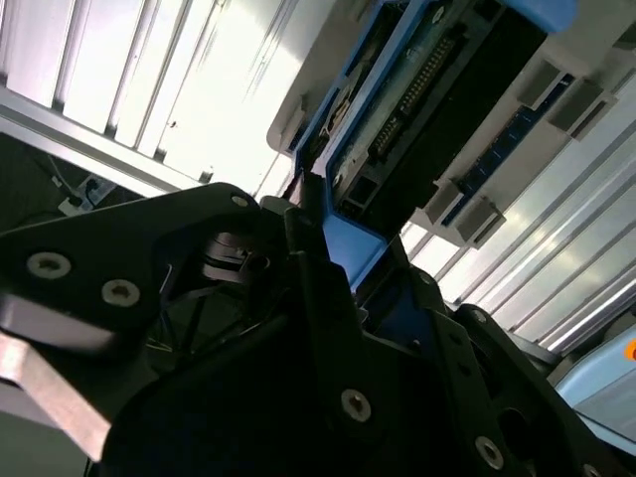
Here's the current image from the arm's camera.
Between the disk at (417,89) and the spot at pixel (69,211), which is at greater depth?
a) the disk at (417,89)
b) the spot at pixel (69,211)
b
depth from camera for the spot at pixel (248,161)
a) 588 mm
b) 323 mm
b
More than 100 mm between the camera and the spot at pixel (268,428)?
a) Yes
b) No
b
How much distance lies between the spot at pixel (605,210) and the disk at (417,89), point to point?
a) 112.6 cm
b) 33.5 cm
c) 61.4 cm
b
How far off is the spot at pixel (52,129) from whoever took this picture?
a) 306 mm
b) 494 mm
a
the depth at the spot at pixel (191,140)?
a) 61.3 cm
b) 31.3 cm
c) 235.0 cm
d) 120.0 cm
b
